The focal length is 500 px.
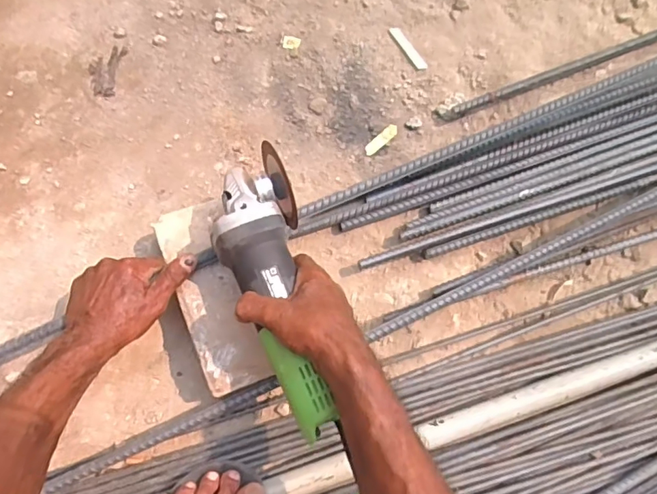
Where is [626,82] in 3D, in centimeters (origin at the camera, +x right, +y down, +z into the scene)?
(41.3, -22.8, 69.9)

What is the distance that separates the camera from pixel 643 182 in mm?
692

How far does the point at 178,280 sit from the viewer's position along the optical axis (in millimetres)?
527

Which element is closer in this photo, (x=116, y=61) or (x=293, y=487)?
(x=293, y=487)

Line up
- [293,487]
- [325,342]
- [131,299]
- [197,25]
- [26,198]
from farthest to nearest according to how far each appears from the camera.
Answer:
[197,25] > [26,198] > [293,487] > [131,299] > [325,342]

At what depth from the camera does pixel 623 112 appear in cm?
69.9

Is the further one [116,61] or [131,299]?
[116,61]

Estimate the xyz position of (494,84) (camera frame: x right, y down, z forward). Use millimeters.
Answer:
(232, -227, 707)

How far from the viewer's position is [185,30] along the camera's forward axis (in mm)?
708

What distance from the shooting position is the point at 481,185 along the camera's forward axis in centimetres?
67.9

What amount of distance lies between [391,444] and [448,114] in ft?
1.588

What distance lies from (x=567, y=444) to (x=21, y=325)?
672 millimetres

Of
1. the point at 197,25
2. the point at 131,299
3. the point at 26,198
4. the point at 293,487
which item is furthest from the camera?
the point at 197,25

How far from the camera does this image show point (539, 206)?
66.1 cm

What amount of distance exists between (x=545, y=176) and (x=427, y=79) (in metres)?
0.209

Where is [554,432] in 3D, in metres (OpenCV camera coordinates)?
(0.276, 0.227, 0.616)

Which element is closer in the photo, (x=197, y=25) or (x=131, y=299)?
(x=131, y=299)

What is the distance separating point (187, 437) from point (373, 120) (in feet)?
1.543

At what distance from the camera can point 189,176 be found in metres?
0.662

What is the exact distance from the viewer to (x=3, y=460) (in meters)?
0.343

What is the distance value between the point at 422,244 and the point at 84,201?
1.424 feet

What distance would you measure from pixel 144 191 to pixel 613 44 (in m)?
0.676

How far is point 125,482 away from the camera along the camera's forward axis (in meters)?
0.569
